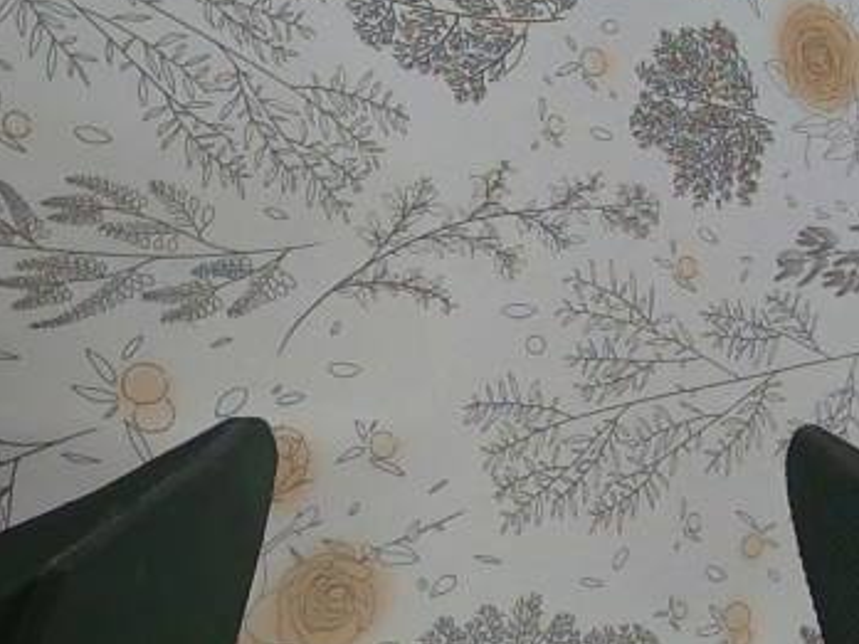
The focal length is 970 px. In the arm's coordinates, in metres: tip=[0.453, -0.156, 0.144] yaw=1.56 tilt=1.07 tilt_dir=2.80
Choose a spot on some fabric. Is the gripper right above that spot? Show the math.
Fabric: pixel (531, 114)
Spot straight below the gripper: (291, 435)
Offset right in the picture ~ 0.069 m
Offset up in the picture ~ 0.096 m
Picture right, in the arm's axes = (cos(yaw), sin(yaw)) = (cos(1.56), sin(1.56)) = (0.011, 1.000)
Picture up, in the arm's axes = (-sin(yaw), cos(yaw)) = (-1.000, 0.011)
Move = offset right * picture right + offset up * picture up = 0.069 * (0.011, 1.000) + 0.096 * (-1.000, 0.011) = (-0.095, 0.070) m
New position = tip + move = (0.453, -0.156) + (-0.095, 0.070) = (0.358, -0.086) m
Length of the move = sqrt((-0.095)**2 + 0.070**2) = 0.118 m
Lined up (within 0.02 m)? 0.118 >= 0.02, so no
